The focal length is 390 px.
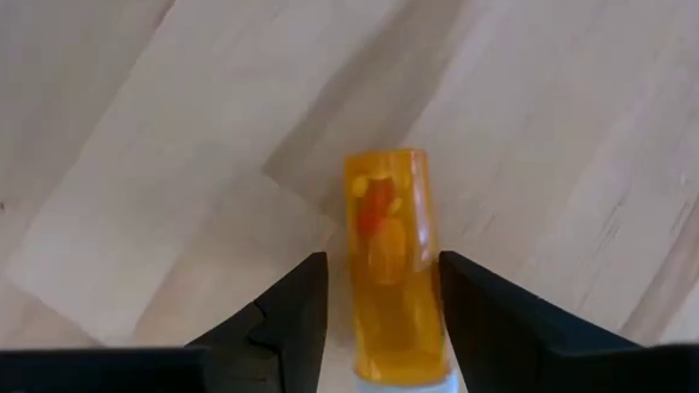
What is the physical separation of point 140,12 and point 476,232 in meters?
0.120

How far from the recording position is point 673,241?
109 mm

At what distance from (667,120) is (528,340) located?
93 mm

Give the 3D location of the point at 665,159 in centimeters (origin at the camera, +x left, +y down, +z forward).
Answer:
(-9.2, -1.1, 11.0)

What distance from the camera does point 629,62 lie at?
0.365ft

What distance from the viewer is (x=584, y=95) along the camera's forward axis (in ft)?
0.365

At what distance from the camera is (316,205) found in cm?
11.3

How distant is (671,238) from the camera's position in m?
0.109

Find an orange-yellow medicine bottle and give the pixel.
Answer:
(393, 260)

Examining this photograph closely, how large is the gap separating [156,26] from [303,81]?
48 millimetres

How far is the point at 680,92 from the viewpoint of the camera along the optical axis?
4.35 inches

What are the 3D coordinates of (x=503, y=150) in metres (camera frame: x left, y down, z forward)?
(-0.045, -0.014, 0.112)

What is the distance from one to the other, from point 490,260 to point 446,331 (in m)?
0.024

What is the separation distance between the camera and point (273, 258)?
0.113m

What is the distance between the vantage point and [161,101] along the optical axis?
11.5 cm
